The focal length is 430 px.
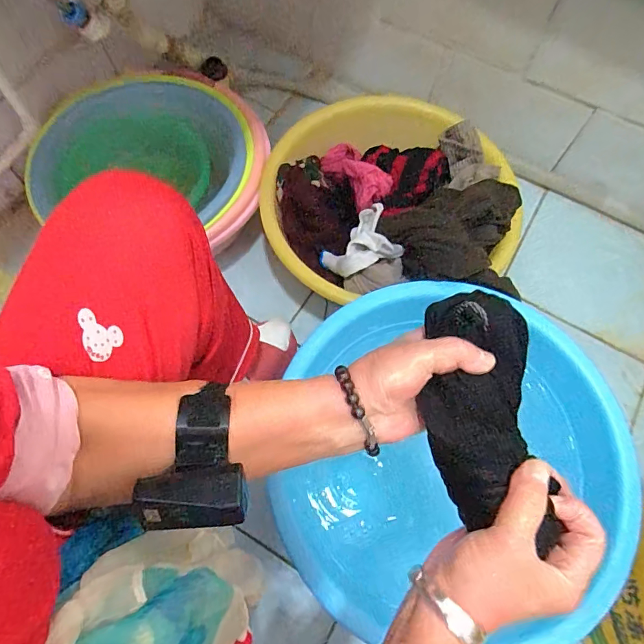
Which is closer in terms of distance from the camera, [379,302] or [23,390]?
[23,390]

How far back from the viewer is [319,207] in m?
0.75

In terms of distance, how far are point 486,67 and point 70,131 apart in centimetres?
78.3

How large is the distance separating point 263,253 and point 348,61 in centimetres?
50.9

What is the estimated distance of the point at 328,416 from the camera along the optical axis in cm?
31.1

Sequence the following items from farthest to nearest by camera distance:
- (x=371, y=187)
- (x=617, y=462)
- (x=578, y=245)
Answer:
1. (x=578, y=245)
2. (x=371, y=187)
3. (x=617, y=462)

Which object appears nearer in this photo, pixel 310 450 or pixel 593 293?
pixel 310 450

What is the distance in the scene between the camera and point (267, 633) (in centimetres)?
58.6

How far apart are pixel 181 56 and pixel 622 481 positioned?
1.06 m

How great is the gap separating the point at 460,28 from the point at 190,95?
529mm

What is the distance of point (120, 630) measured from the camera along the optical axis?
0.791 feet

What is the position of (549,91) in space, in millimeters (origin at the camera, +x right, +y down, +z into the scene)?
(418, -423, 799)

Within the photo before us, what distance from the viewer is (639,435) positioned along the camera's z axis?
75.7 cm

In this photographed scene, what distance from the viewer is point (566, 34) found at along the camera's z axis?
2.396 feet

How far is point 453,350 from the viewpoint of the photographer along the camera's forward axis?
308 millimetres

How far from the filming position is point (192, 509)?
27.0 centimetres

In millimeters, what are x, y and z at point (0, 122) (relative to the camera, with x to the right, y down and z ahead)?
(-552, -342, 746)

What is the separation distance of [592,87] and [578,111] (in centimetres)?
4.3

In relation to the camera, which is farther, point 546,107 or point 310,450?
point 546,107

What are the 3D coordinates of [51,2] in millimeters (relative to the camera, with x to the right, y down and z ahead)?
(-424, -501, 681)

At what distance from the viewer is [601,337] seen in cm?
83.1

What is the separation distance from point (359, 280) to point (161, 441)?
17.21 inches

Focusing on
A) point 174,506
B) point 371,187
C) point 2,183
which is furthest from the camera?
point 2,183
